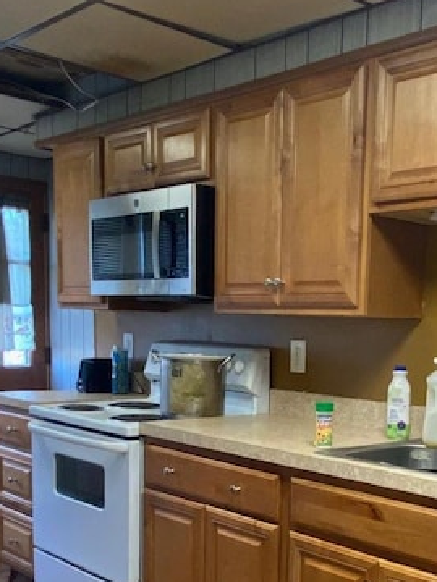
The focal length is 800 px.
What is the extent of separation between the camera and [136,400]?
151 inches

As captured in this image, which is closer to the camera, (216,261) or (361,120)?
(361,120)

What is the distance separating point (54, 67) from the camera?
12.2 ft

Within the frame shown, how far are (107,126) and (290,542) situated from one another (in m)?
2.21

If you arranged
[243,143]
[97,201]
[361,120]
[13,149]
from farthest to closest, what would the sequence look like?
1. [13,149]
2. [97,201]
3. [243,143]
4. [361,120]

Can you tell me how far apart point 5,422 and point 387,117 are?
2.32 meters

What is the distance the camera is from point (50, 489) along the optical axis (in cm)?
330

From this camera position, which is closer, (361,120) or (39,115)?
(361,120)

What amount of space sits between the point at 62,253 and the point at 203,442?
5.78 ft

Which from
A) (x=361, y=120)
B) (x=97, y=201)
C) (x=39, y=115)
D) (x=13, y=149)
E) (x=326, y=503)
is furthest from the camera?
(x=13, y=149)

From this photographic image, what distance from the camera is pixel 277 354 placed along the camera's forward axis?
3.27 m

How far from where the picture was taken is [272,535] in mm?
2305

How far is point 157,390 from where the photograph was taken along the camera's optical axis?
155 inches

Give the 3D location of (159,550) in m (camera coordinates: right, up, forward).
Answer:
(-0.21, -0.92, 2.77)

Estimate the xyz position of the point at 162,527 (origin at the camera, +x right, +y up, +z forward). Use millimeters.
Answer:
(-200, -830, 2758)

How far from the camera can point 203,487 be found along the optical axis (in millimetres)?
2582

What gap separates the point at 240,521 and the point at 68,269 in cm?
196

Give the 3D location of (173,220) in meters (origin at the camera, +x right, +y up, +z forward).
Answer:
(-0.16, 0.26, 3.25)

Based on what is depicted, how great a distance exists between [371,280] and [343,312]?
5.9 inches

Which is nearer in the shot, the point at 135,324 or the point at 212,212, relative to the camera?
the point at 212,212

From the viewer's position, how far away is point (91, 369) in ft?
13.6

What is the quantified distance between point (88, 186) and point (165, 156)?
606mm

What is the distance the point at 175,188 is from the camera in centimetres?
325
